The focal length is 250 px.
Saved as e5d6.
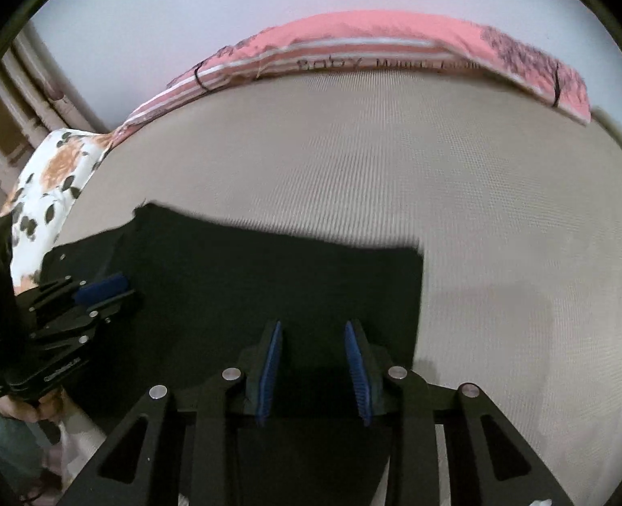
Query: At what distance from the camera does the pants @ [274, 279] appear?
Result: 14.9 cm
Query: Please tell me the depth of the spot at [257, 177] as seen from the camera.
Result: 21.2 cm
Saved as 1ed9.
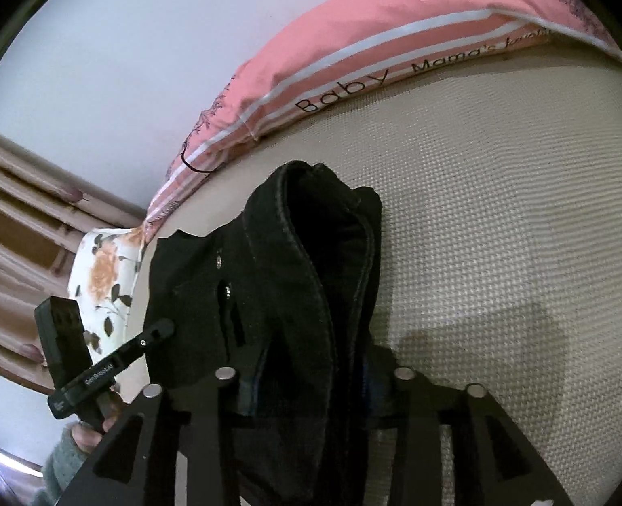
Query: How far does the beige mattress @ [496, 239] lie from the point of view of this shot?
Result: 9.3 cm
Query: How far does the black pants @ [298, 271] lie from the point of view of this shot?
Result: 8.6 cm
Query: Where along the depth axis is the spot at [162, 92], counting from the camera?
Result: 37.2 cm
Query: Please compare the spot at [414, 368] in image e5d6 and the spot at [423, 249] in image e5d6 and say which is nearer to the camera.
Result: the spot at [414, 368] in image e5d6
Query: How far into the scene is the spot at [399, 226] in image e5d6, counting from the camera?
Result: 15.5 cm
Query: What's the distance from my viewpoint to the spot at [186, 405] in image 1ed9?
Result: 6.4 cm
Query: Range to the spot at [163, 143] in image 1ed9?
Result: 52.7 cm
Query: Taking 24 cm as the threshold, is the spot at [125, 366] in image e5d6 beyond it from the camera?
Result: no
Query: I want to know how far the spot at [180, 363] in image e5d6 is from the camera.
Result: 13.6 cm
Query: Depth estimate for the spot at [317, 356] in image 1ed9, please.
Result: 9.0 cm
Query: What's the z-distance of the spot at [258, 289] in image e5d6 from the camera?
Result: 14.8 cm
